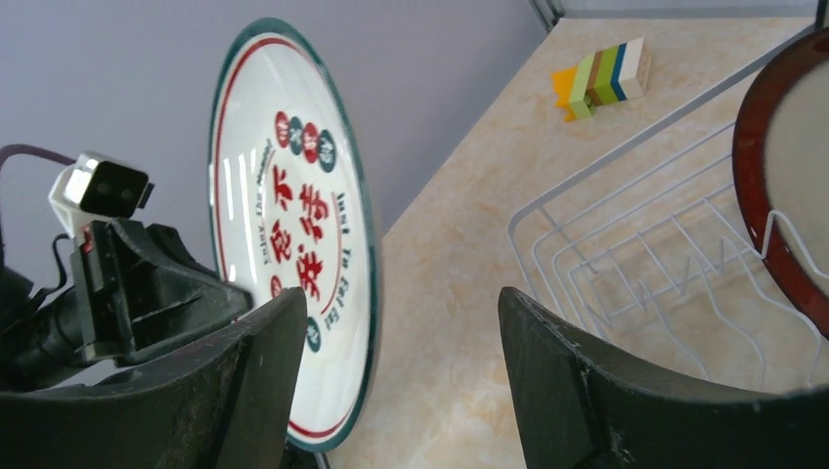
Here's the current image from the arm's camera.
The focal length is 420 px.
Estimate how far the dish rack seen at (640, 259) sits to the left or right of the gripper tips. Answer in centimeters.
21.8 right
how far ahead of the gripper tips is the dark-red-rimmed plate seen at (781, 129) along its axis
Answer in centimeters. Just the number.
14.7
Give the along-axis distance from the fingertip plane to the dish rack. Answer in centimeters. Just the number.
16.0
